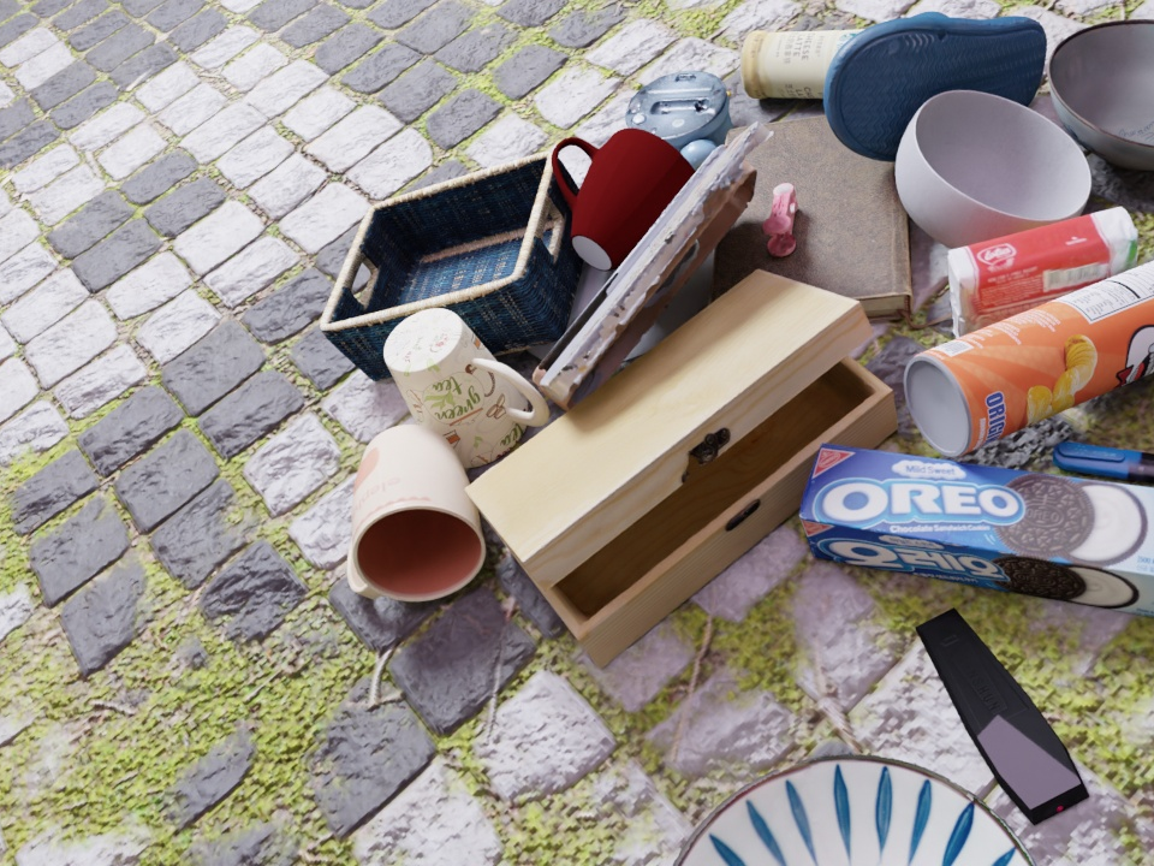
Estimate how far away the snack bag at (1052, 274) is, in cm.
71.1
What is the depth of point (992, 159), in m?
0.739
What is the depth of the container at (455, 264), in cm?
86.4
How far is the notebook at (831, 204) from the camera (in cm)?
83.1
